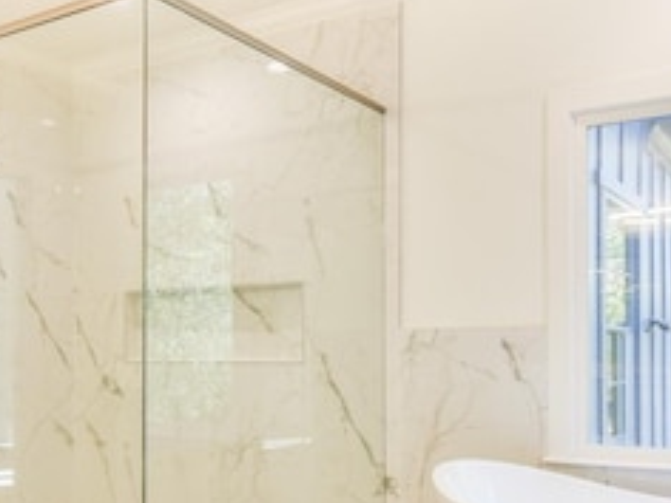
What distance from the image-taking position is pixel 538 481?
95.5 inches

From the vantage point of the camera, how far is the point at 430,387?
292 centimetres

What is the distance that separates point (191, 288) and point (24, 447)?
134cm

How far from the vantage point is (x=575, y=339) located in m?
2.66

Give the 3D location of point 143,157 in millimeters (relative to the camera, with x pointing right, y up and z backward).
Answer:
(-665, 308, -2849)

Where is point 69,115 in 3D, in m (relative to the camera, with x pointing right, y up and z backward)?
(-1.15, 0.57, -3.59)

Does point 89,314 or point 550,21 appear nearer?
point 550,21

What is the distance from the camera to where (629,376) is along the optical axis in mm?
2669

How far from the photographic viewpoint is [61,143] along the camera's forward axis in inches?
144

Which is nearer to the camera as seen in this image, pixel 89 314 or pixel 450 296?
pixel 450 296

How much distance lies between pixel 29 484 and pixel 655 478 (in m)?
2.75

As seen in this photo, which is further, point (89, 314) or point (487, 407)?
point (89, 314)

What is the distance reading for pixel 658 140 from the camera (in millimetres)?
2738

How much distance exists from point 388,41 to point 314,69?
12.6 inches

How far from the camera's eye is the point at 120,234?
3.27m

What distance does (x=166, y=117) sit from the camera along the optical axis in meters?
2.87

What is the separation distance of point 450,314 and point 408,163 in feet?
2.05

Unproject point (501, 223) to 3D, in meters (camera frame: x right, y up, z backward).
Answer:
(0.62, 0.09, -2.86)

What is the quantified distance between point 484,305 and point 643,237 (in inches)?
24.2

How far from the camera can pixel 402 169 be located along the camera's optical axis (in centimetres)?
312

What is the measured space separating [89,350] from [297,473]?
1.15 m
